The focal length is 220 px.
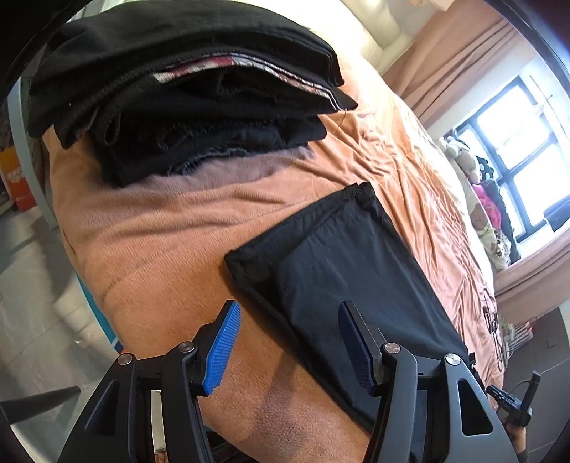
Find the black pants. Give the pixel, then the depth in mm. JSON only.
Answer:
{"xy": [342, 285], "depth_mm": 181}

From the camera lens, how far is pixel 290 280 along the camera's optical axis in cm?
15.4

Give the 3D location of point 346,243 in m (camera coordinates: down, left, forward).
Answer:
(-0.003, -0.059, 0.213)

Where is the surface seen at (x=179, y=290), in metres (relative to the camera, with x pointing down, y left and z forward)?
(0.026, 0.062, 0.117)

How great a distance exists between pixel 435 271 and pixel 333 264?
0.33 metres

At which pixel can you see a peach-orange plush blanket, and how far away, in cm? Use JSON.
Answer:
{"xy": [150, 228], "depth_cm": 11.9}

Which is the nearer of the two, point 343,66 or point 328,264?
point 328,264

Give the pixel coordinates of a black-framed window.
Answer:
(517,150)

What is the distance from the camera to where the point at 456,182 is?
0.89 meters

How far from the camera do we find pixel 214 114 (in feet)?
0.38

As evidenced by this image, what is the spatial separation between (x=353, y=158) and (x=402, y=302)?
28.5cm

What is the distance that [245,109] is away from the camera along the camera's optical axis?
13.3cm

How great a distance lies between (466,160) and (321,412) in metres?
1.72

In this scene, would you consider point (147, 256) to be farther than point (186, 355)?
Yes

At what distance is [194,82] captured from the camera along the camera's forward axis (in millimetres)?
87

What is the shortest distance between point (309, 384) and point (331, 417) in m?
0.04

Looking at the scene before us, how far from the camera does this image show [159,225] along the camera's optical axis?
12.4 centimetres

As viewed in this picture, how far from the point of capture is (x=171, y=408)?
0.146 feet

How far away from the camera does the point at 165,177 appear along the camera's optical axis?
0.463 feet

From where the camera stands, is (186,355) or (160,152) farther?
(160,152)
